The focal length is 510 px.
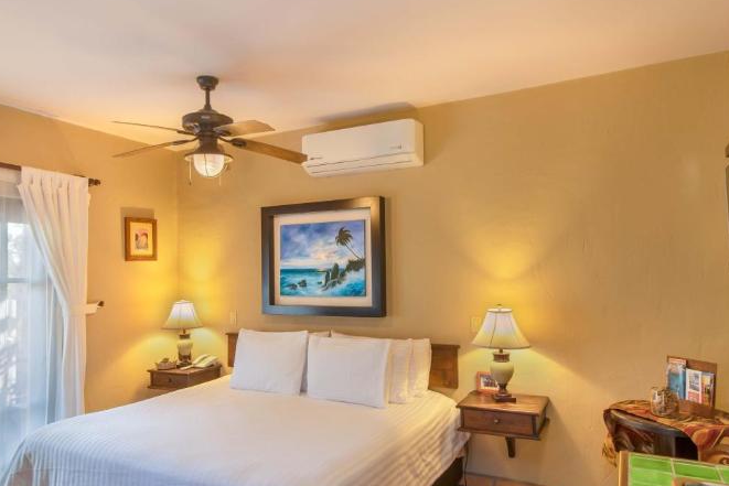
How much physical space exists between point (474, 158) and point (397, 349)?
139 centimetres

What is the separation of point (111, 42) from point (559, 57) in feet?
7.76

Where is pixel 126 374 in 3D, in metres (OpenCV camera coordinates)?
(-1.97, 1.08, 4.06)

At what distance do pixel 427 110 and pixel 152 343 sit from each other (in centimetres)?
299

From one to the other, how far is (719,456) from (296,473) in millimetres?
1872

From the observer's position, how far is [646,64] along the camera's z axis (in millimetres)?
3060

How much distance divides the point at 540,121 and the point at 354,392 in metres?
2.08

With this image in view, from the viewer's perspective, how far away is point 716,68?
2.92 m

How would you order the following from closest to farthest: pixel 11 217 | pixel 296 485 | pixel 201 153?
pixel 296 485 < pixel 201 153 < pixel 11 217

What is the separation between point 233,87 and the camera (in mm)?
3116

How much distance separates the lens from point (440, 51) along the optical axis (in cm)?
272

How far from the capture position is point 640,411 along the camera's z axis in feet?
8.83

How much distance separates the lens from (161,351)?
4.40 meters

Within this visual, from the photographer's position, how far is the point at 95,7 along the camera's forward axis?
214 cm

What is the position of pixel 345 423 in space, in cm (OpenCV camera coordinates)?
(-11, 97, 271)

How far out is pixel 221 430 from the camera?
256cm

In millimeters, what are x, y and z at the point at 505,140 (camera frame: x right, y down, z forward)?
(912, -668, 3409)

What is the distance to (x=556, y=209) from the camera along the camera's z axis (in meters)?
3.26

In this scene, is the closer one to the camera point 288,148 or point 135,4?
point 135,4

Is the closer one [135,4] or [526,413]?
[135,4]

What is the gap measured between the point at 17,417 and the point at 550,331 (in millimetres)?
3529

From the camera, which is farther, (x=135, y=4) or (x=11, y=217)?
(x=11, y=217)

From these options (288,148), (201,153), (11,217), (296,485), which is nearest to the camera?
(296,485)
